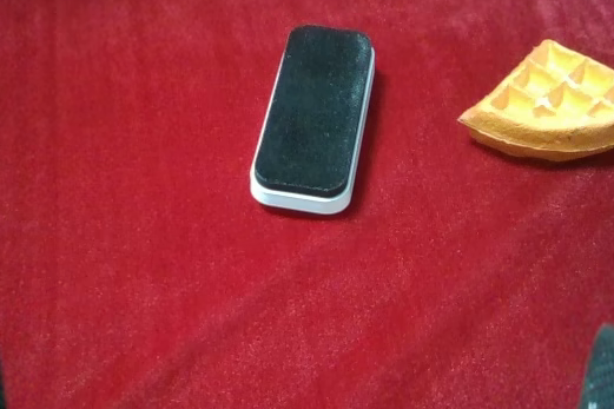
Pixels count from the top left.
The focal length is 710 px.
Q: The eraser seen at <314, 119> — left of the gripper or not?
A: no
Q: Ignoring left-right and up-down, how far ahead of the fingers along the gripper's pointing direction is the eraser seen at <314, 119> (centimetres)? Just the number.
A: 31
